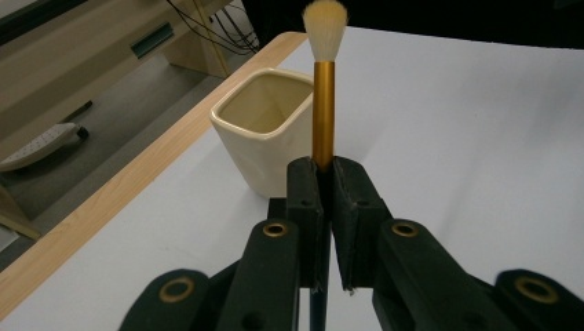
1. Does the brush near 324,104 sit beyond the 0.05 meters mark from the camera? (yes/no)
Yes
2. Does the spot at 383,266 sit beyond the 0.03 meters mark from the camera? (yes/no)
Yes
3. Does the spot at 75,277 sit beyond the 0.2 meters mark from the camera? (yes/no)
Yes
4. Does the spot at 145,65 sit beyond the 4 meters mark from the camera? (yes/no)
No
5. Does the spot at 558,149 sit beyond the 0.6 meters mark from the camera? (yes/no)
No
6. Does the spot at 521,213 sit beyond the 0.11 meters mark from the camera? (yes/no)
Yes
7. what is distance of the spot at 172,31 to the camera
1.356 meters
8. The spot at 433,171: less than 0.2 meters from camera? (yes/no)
No
